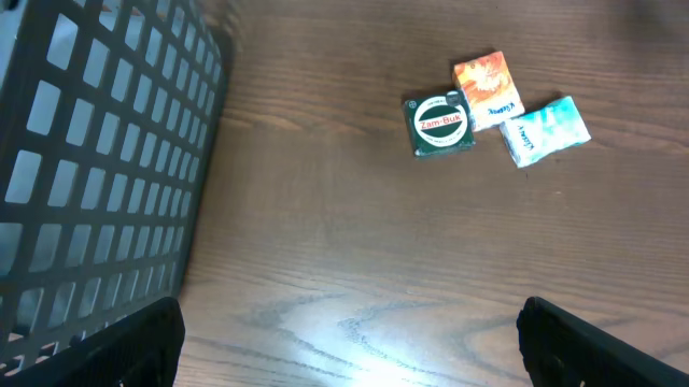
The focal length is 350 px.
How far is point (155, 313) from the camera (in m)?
0.086
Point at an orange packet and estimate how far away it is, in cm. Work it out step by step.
Position in the image: (481, 75)
Endpoints: (475, 59), (500, 122)
Apparent span = sqrt((500 - 475)^2 + (122 - 59)^2) = 68 px
Physical span: about 7.4 cm
Distance from the camera = focal length * physical span / apparent span = 350 * 7.4 / 68 = 38.1 cm
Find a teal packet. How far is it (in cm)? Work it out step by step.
Position in the image: (549, 129)
Endpoints: (507, 147), (580, 117)
Apparent span = sqrt((580 - 507)^2 + (147 - 117)^2) = 79 px
Physical span: about 7.7 cm
Distance from the camera = focal length * physical span / apparent span = 350 * 7.7 / 79 = 34.1 cm
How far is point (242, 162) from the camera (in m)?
0.406
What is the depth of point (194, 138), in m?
0.340
